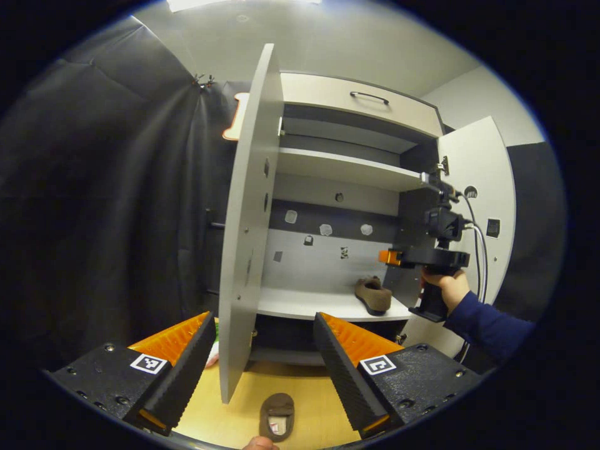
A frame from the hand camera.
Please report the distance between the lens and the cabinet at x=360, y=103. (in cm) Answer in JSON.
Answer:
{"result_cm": 41.8}
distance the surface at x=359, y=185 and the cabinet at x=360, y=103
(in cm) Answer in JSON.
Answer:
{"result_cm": 33.7}
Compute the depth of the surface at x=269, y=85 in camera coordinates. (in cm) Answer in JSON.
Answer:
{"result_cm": 22.5}
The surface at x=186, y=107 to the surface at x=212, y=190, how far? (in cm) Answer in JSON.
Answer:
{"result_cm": 49.8}
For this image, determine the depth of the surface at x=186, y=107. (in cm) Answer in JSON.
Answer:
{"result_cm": 66.4}
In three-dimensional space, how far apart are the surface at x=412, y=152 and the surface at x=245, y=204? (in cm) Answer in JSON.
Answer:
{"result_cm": 64.8}
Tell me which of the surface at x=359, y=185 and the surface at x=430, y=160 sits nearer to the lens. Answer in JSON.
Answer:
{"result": "surface at x=430, y=160"}
